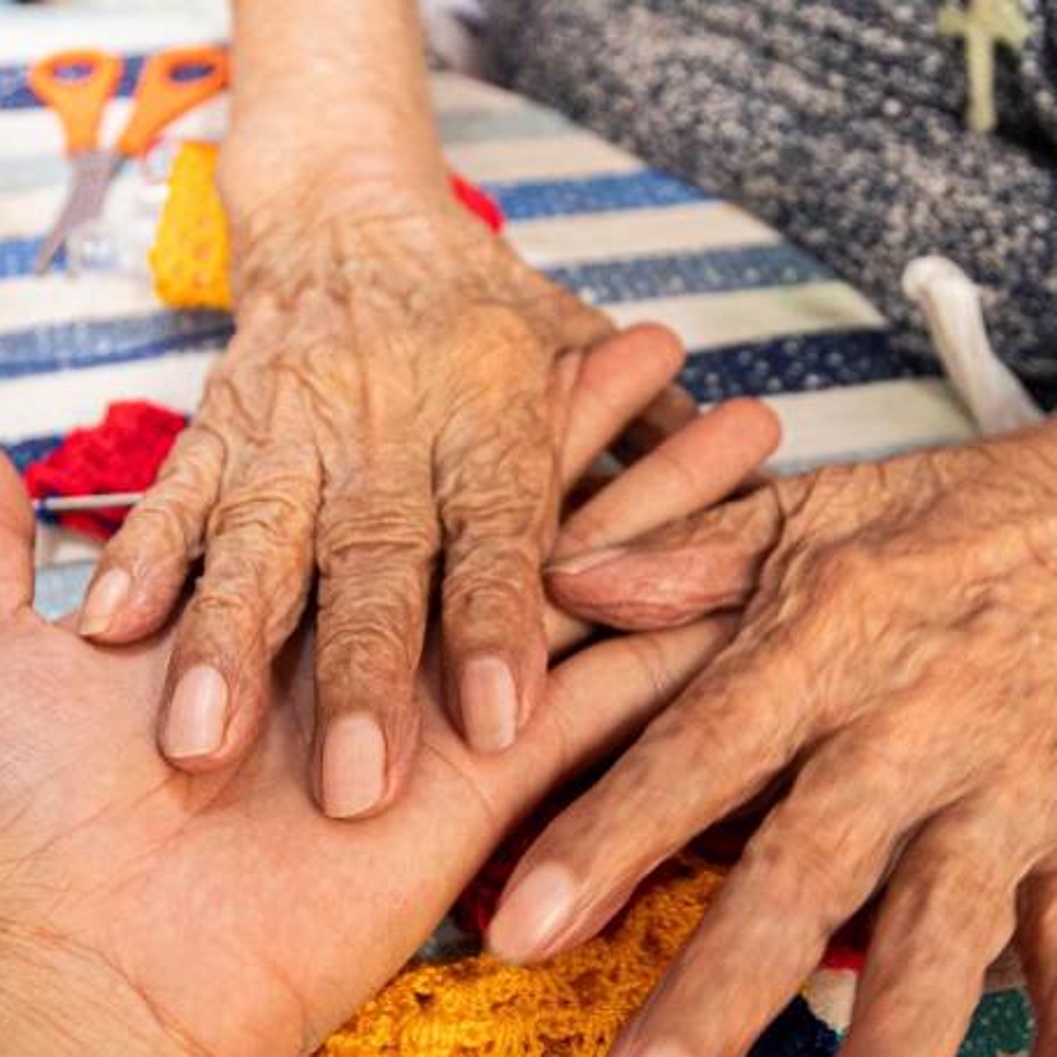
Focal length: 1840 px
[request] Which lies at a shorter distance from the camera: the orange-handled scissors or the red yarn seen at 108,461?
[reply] the red yarn
